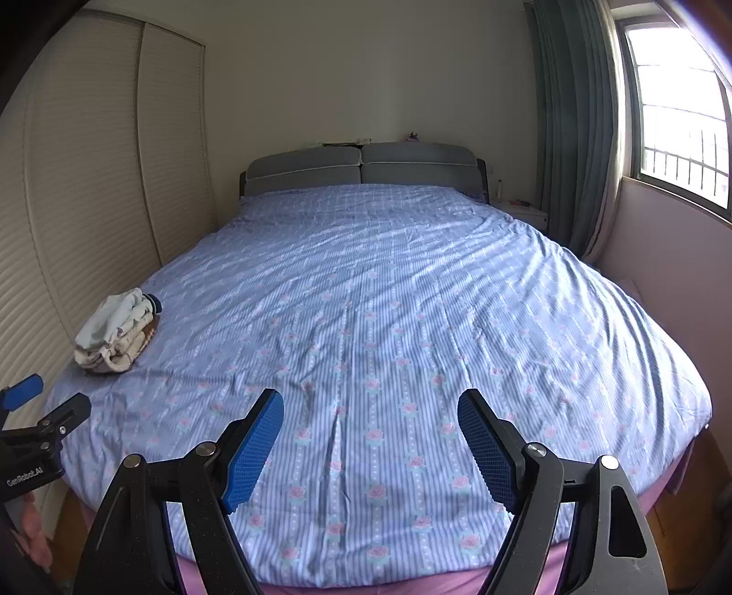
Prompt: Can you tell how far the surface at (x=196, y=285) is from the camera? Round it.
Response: Its depth is about 76 cm.

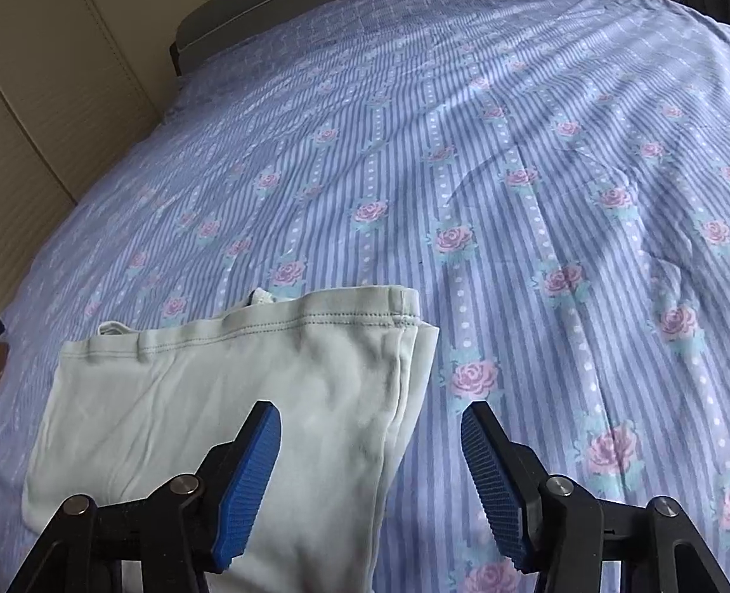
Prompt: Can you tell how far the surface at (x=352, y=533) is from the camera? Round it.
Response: Its depth is about 13 cm.

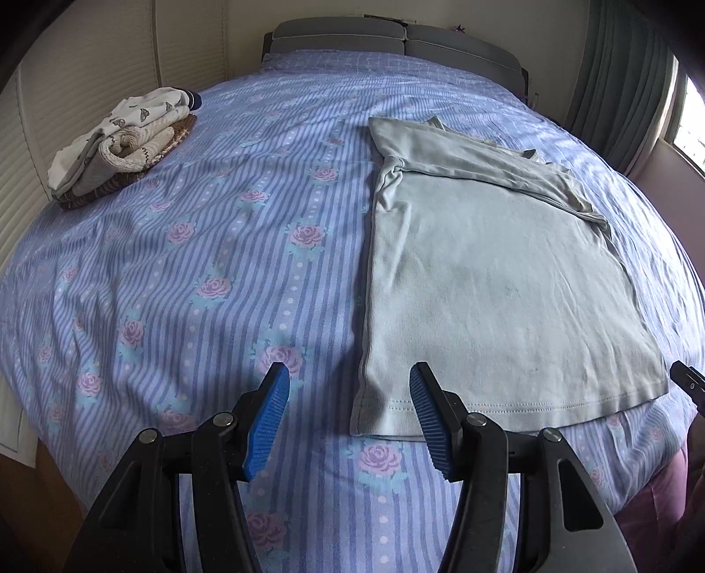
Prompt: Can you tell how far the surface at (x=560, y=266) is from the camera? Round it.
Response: Its depth is about 19 cm.

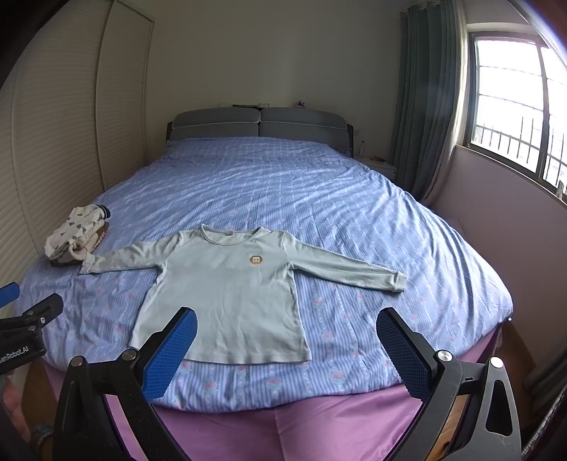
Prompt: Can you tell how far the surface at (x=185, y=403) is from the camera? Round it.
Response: Its depth is about 24 cm.

